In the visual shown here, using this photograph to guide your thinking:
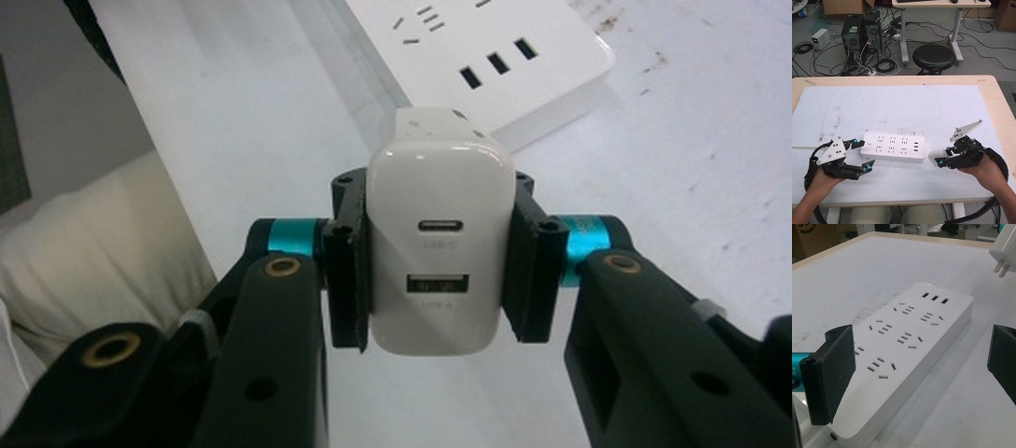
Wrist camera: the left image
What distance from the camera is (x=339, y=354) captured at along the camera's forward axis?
0.592ft

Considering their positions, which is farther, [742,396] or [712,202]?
[712,202]

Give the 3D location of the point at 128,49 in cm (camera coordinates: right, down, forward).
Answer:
(-17.8, -11.6, 26.9)

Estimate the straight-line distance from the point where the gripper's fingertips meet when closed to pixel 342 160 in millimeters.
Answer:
114

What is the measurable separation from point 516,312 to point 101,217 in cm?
39.0

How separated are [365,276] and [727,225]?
16.9 cm

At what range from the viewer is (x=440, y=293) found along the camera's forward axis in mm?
95

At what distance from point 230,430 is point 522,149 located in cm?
18.2

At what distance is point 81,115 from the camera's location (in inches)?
50.01

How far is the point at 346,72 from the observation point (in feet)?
0.76

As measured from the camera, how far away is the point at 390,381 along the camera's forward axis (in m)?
0.17

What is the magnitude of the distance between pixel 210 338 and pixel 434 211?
0.162 ft

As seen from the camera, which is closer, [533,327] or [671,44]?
[533,327]

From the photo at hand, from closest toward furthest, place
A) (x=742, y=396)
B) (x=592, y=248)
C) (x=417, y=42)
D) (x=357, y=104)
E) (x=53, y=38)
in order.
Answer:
(x=742, y=396) < (x=592, y=248) < (x=417, y=42) < (x=357, y=104) < (x=53, y=38)

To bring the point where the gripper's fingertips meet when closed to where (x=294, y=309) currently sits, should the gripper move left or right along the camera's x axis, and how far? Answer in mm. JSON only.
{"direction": "left", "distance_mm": 25}

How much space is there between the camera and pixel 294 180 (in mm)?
214

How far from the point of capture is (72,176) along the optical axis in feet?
3.93

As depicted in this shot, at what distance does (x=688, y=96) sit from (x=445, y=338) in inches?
7.13

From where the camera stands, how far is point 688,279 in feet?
0.55

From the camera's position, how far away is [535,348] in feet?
0.55

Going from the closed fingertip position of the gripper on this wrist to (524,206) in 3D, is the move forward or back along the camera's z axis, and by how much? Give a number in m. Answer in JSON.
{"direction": "back", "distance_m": 0.022}

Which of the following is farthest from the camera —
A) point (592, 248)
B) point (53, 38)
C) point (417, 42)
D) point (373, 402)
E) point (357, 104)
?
point (53, 38)

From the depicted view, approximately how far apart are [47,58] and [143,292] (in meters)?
1.53

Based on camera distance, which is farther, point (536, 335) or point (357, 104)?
point (357, 104)

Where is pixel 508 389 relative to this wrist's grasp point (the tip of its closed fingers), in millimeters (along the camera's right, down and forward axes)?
(37, 61, 52)

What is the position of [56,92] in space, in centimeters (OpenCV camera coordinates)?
(-111.0, -43.1, 132.2)

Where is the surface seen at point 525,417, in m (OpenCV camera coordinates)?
(0.052, 0.077, 0.160)
